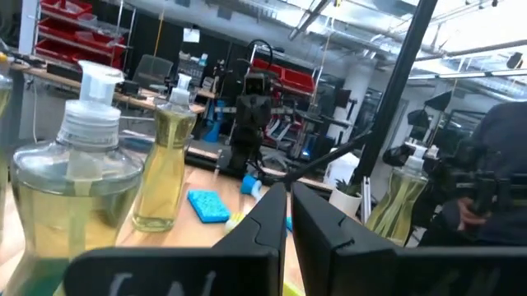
- Between saying the soap bottle at 158,202 is on the photo's right and saying it is on the photo's left, which is the mistake, the first or the second?
- The first
- If this photo were rotated 180 degrees, would the soap bottle at 158,202 end up right of centre?
- Yes
